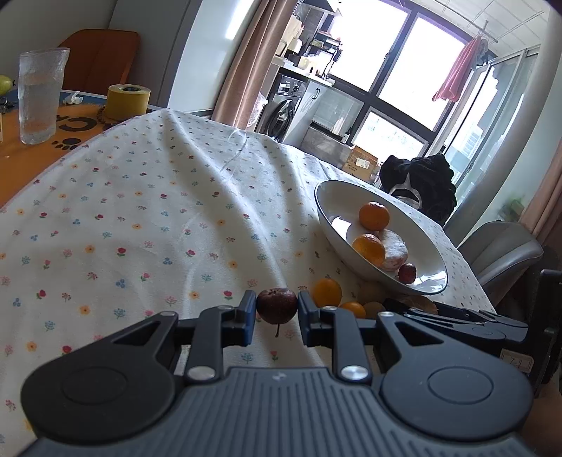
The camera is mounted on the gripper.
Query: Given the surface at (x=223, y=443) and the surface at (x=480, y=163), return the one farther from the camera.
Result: The surface at (x=480, y=163).
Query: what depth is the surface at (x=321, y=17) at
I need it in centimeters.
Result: 207.7 cm.
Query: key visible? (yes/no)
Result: No.
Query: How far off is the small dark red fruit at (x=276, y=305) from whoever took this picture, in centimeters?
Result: 13.9 cm.
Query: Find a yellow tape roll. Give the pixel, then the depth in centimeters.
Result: (x=128, y=101), 34.1 cm
